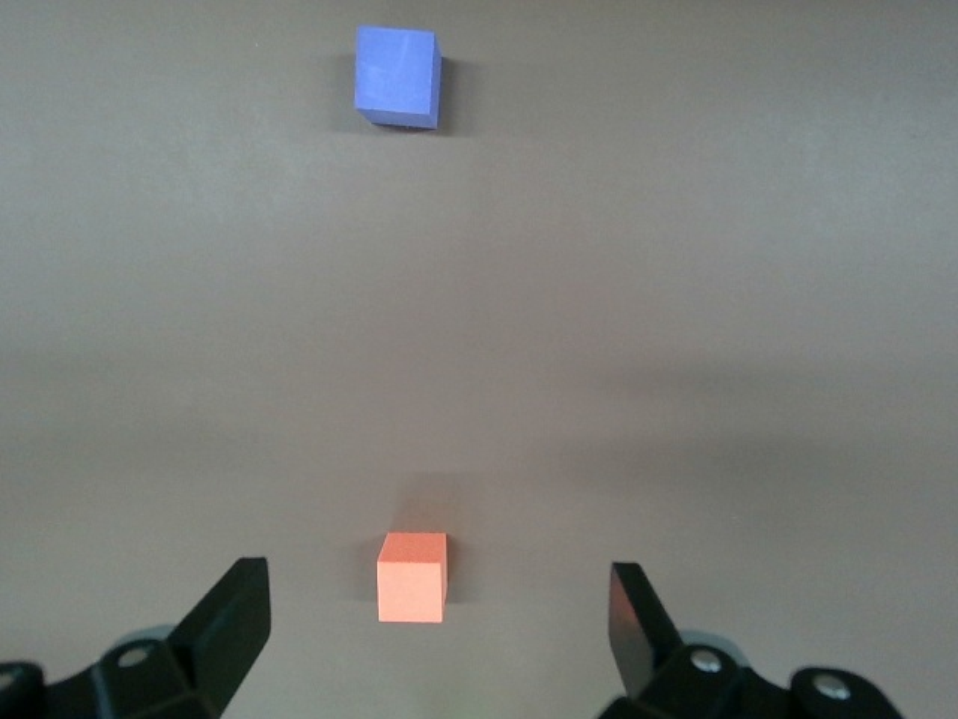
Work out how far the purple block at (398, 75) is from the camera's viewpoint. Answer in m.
0.447 meters.
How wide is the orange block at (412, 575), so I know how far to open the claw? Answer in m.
0.064 meters.
